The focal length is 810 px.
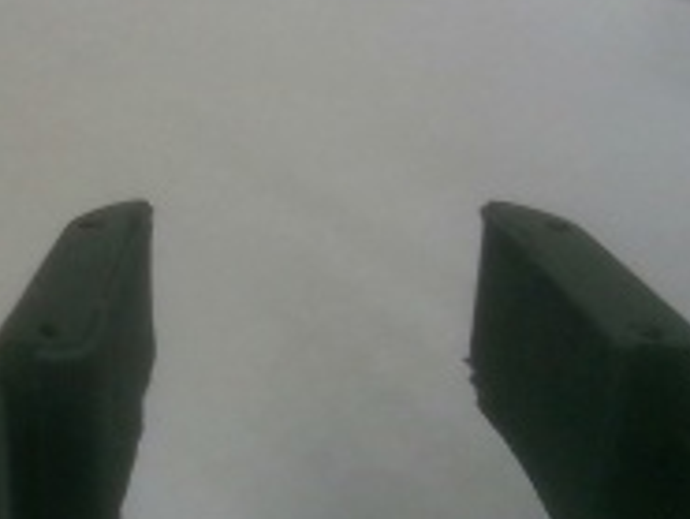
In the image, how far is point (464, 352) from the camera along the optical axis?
0.533 ft

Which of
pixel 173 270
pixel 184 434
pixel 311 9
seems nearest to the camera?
pixel 184 434

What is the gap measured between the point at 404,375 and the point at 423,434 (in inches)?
0.48

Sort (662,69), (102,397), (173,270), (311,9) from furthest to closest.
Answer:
(311,9) > (662,69) > (173,270) > (102,397)

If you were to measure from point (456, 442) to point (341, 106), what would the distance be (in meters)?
0.088

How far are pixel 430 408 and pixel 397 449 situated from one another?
1.0cm

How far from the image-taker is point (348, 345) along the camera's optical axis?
0.164 meters

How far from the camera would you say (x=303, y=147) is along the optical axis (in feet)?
0.637

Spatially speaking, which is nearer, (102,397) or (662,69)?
(102,397)

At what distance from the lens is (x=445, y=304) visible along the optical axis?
16.8 cm

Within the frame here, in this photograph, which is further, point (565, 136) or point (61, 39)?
point (61, 39)

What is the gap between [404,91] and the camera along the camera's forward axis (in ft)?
0.662

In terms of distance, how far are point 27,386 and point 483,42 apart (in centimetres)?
16.8

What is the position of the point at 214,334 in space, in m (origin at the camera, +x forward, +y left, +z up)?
(0.167, 0.027, -0.015)

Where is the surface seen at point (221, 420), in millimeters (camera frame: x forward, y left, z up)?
(157, 24, -31)

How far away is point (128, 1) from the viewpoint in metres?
0.231

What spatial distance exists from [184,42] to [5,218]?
0.230ft

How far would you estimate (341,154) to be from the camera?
7.55 inches

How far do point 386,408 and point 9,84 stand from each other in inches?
5.52

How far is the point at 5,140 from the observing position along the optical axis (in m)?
0.204

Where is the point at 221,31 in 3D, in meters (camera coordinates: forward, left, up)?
(0.221, 0.034, 0.063)

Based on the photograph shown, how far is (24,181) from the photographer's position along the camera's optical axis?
0.640 feet

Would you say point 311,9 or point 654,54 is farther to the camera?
point 311,9
